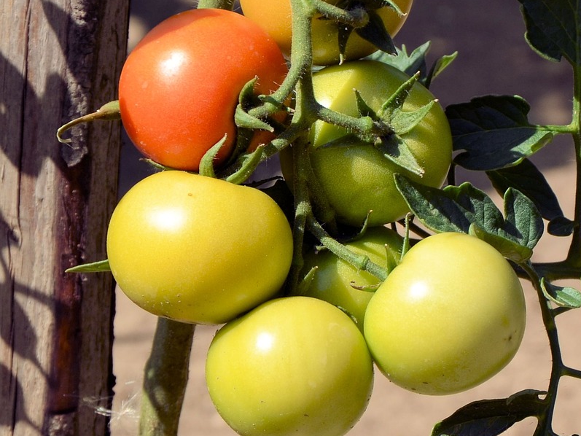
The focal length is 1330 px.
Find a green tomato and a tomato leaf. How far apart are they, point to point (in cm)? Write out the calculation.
Green tomato: at (197, 246), depth ≈ 47.1 cm
Tomato leaf: at (472, 213), depth ≈ 51.5 cm
Gap across the image ≈ 9.8 cm
Depth gap = 51.5 − 47.1 = 4.4 cm
Total distance = √(gap across the image² + depth gap²) = √(9.8² + 4.4²) = 10.7 cm
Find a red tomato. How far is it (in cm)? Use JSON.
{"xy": [193, 83], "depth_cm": 48.4}
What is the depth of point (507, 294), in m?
0.48
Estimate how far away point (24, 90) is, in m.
0.55
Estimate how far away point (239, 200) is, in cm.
47.9
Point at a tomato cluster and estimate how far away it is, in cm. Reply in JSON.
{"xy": [353, 195], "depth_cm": 51.3}
